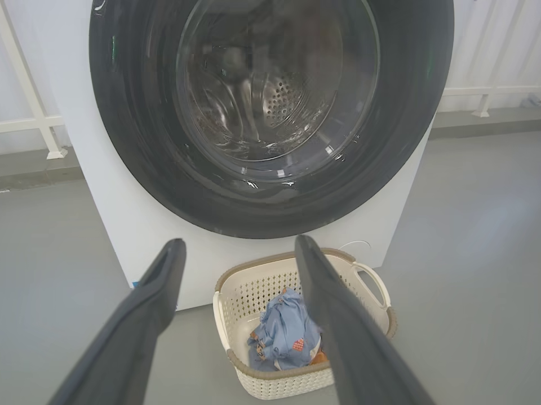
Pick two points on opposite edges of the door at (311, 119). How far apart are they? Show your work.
Physical size ≈ 46.0 cm
Endpoints: (102, 119), (431, 119)
Size in pixels = 431 − 102 = 329 px
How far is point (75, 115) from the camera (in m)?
0.351
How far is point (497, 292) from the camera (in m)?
0.625
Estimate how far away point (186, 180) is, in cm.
40.2
